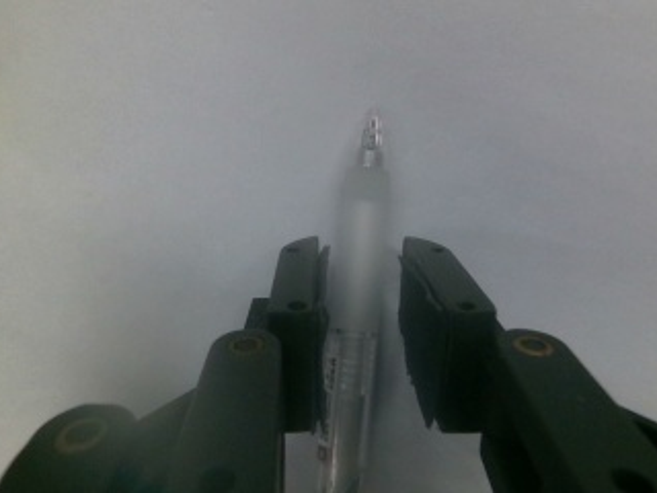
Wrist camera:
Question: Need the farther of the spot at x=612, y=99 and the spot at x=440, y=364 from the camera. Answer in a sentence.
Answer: Measured from the camera, the farther of the spot at x=612, y=99 and the spot at x=440, y=364 is the spot at x=612, y=99.

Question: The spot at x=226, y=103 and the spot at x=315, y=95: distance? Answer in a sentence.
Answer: In the real scene, the spot at x=226, y=103 and the spot at x=315, y=95 are separated by 2.3 cm, point to point.

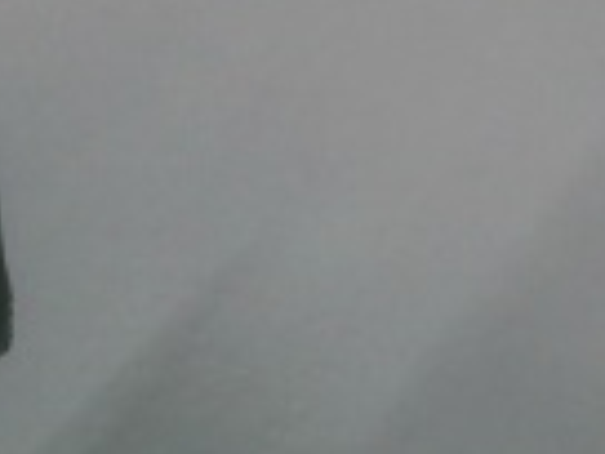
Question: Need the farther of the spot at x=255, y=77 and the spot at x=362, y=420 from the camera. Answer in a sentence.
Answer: Measured from the camera, the farther of the spot at x=255, y=77 and the spot at x=362, y=420 is the spot at x=255, y=77.

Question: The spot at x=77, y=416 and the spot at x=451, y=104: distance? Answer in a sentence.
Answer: In the real scene, the spot at x=77, y=416 and the spot at x=451, y=104 are separated by 7.1 cm, point to point.

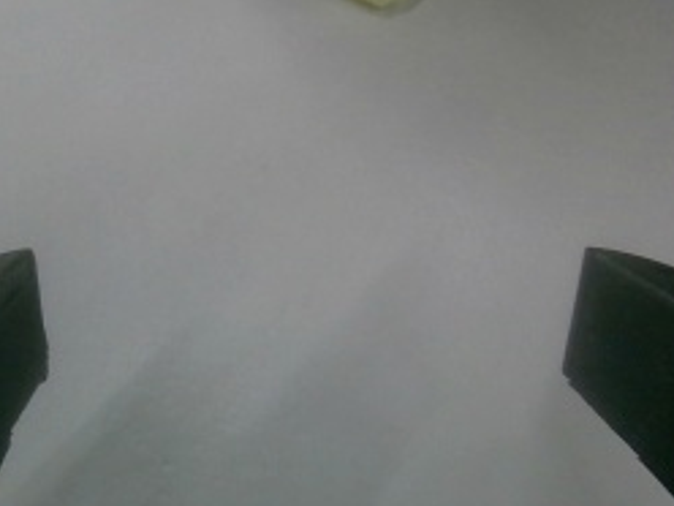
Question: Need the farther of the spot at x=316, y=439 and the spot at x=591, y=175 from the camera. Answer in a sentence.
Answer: Measured from the camera, the farther of the spot at x=316, y=439 and the spot at x=591, y=175 is the spot at x=591, y=175.

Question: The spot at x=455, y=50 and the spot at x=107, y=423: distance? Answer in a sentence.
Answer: In the real scene, the spot at x=455, y=50 and the spot at x=107, y=423 are separated by 15.9 cm, point to point.

